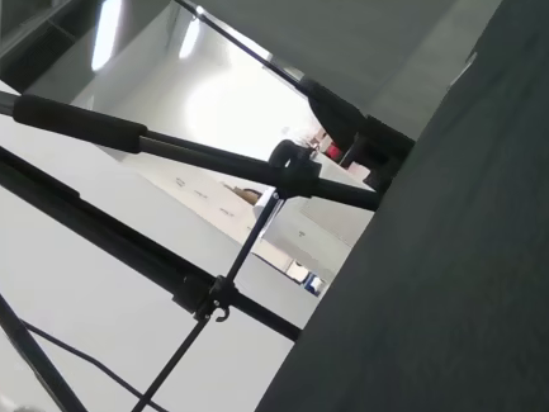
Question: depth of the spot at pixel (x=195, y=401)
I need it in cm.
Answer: approx. 213.1 centimetres

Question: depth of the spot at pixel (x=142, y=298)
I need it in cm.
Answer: approx. 225.2 centimetres

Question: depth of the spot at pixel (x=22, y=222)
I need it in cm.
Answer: approx. 229.1 centimetres

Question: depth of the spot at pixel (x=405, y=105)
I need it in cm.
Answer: approx. 218.2 centimetres

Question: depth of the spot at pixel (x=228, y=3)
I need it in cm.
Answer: approx. 219.3 centimetres

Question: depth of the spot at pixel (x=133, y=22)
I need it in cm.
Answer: approx. 702.1 centimetres

